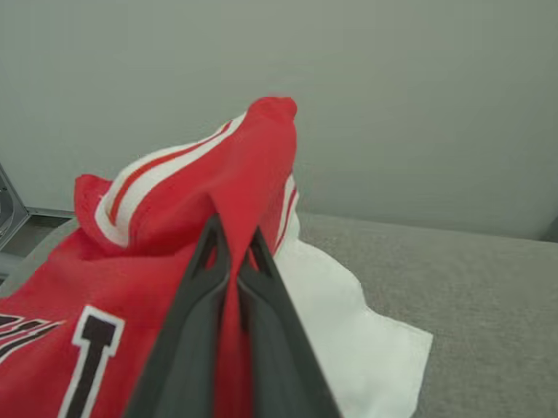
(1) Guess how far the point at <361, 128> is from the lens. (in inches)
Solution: Estimated at 17.8 in.
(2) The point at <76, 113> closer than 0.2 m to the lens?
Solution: no
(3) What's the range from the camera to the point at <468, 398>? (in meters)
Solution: Looks like 0.170 m.
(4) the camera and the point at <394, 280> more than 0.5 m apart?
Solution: no
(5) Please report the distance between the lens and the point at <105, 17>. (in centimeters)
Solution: Its depth is about 32.3 cm.
